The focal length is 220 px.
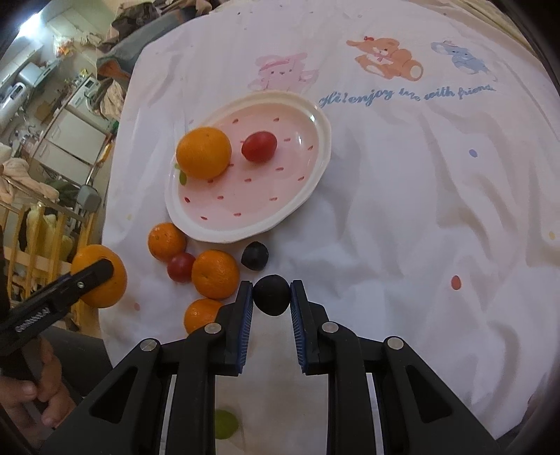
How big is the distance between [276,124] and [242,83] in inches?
5.21

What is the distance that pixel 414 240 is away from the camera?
0.468 feet

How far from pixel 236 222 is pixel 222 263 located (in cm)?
5.0

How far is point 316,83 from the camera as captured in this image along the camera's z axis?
23.1 centimetres

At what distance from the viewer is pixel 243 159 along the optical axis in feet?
0.791

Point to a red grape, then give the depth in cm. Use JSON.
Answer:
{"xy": [259, 146], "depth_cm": 20.9}

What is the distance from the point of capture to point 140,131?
309 millimetres

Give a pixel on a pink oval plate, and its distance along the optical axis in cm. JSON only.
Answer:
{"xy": [298, 195], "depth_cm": 17.7}

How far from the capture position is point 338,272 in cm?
15.9

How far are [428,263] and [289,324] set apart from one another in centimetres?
11.9

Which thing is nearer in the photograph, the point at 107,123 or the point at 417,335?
the point at 417,335

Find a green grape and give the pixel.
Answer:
(225, 424)

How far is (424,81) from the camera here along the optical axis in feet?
0.565

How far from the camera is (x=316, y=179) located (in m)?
0.171

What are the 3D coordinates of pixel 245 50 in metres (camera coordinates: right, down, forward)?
(-0.053, -0.369, 0.319)

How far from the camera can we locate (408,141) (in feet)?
0.542

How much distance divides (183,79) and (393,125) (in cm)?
42.9

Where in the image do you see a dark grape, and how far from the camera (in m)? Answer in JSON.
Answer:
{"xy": [271, 294], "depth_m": 0.114}

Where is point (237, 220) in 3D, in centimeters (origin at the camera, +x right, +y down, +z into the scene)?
(-3.4, -1.2, 21.2)

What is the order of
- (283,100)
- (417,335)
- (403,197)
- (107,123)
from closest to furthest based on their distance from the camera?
(417,335)
(403,197)
(283,100)
(107,123)

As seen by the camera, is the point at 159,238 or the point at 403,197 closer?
the point at 403,197
